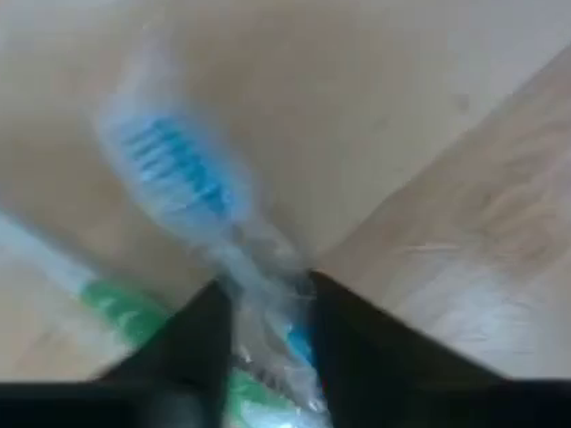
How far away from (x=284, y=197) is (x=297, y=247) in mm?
13

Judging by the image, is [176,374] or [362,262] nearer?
[176,374]

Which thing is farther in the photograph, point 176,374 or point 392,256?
point 392,256

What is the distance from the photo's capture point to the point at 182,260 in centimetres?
9.9

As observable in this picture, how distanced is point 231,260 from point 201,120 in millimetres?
33

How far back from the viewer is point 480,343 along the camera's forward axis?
125 millimetres

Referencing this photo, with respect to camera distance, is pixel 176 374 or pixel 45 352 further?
pixel 45 352

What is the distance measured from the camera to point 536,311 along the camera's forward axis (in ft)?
0.406

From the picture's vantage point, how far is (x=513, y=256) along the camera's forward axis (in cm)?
11.5

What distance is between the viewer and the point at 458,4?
0.291 feet

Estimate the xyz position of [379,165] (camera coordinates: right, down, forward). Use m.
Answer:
(0.020, -0.011, 0.099)

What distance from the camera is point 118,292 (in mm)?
99

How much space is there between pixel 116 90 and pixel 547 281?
0.114 metres

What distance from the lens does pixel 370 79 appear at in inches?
3.59

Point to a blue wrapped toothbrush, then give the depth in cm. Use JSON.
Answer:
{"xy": [182, 181], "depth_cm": 9.2}

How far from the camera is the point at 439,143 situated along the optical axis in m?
0.100

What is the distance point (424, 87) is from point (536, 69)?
0.93 inches

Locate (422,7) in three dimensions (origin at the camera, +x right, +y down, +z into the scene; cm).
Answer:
(2.6, -4.0, 8.8)
